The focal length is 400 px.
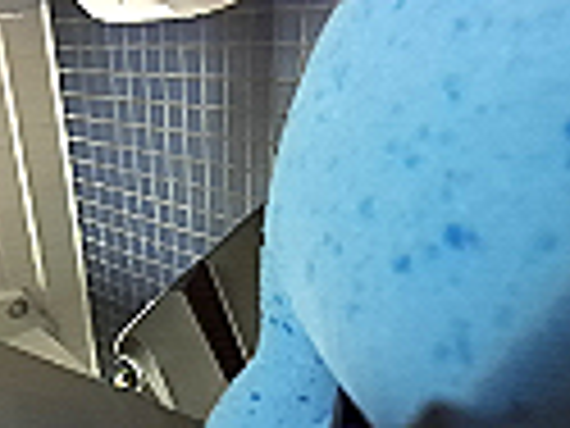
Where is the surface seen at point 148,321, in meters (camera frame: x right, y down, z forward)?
(-0.177, 0.139, 0.529)

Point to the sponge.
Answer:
(490, 207)

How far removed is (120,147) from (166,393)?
585 mm

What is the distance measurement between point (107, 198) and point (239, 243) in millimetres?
656

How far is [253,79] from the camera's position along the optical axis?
2.237 feet

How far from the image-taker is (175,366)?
0.519 m

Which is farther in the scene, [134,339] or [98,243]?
[98,243]

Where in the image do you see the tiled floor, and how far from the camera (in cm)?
(157, 138), 85.0 cm

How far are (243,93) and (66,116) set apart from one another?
565 mm

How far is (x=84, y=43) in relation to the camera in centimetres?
90.8

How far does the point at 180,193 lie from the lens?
0.849 metres

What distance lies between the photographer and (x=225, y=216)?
78.9 centimetres

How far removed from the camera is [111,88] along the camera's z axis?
2.937 ft

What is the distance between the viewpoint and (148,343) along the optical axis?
0.541m

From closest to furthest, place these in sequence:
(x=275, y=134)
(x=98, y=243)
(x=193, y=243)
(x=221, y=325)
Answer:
(x=221, y=325) < (x=275, y=134) < (x=193, y=243) < (x=98, y=243)

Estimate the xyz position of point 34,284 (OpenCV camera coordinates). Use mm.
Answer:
(-638, 181, 1058)

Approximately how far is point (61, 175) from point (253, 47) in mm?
675

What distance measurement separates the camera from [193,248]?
86.5 centimetres

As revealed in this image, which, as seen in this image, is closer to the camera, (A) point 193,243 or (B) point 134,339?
(B) point 134,339
